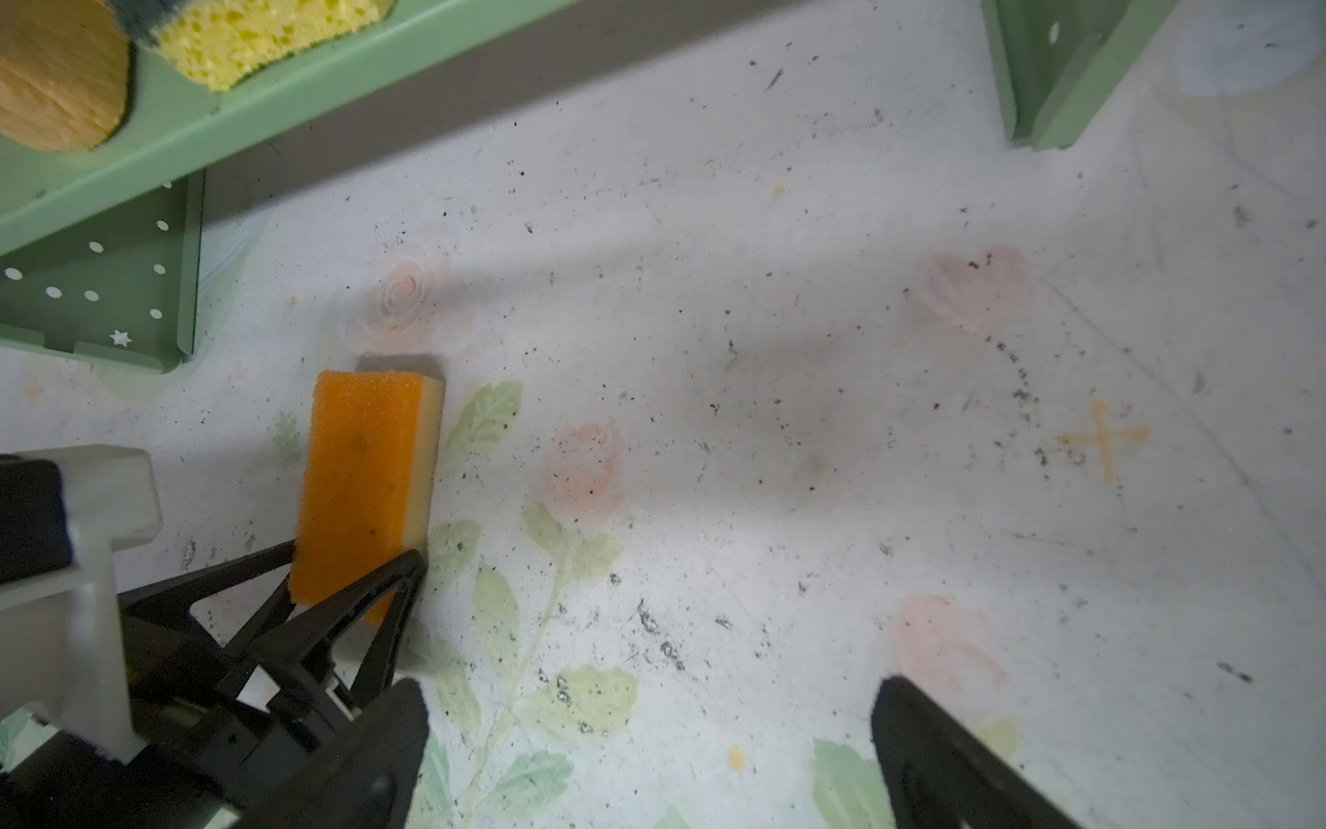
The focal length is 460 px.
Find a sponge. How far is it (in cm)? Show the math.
Location: (375, 410)
Edges: (304, 482), (430, 499)
Size in the image = √((430 - 304)² + (499 - 482)²) = 127 px
True size ≈ 7.0 cm
Depth = focal length · true size / size in the image = 460 · 7.0 / 127 = 25.4 cm
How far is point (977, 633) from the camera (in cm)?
16.7
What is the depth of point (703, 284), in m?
0.21
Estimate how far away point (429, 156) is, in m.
0.27
